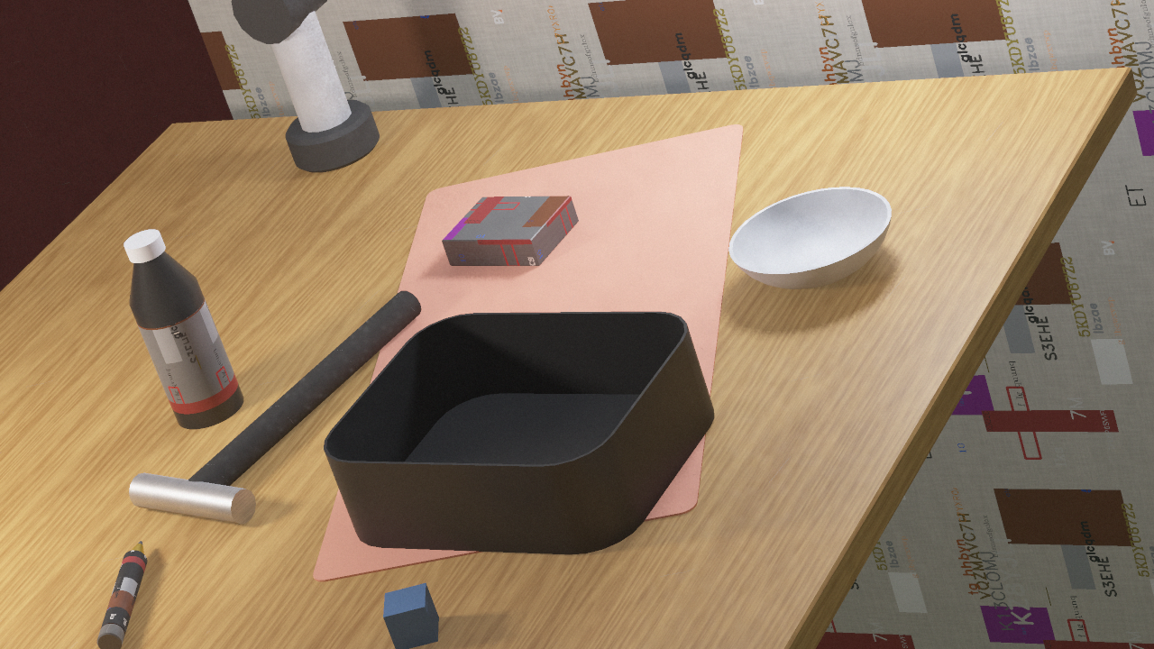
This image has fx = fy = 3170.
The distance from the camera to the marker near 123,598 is 7.6 feet.
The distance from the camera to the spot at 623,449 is 7.2 feet.
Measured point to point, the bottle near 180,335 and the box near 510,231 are 1.0 feet apart.
